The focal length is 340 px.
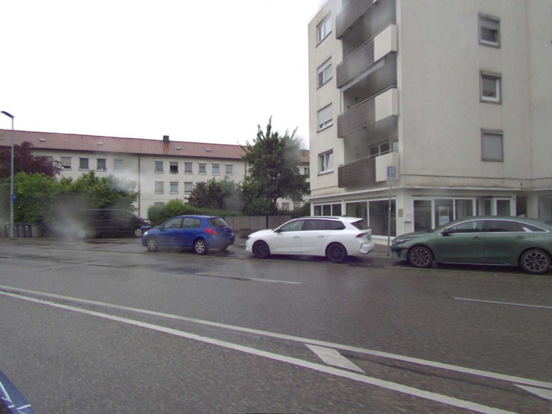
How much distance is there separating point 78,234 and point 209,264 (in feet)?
44.5

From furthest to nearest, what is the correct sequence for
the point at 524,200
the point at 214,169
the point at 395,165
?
the point at 214,169
the point at 524,200
the point at 395,165

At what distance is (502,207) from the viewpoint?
58.4 feet

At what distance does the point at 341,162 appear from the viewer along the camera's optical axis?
1973cm

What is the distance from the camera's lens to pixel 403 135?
14980 mm

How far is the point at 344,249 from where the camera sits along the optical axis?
10.9 m

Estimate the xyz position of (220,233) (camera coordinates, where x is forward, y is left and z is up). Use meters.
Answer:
(13.62, 2.21, -1.01)

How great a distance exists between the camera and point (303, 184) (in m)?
31.2

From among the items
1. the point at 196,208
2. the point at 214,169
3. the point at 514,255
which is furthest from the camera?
the point at 214,169

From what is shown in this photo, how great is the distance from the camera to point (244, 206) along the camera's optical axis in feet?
94.5

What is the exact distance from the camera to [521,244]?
28.8 ft

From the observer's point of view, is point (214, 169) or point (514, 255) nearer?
point (514, 255)

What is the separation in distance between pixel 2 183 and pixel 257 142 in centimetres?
2053

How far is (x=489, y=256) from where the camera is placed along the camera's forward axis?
30.0 feet

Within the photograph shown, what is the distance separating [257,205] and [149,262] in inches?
688

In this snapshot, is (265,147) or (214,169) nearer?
(265,147)

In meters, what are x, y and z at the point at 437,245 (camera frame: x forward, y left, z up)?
(9.62, -4.46, -1.04)

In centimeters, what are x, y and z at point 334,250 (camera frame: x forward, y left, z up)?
(1106, -185, -134)

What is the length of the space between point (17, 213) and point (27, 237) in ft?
7.77

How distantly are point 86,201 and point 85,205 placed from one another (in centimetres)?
30

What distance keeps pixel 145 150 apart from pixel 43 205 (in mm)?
21642

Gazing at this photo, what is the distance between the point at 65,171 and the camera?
40.4 m

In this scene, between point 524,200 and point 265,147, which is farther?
point 265,147
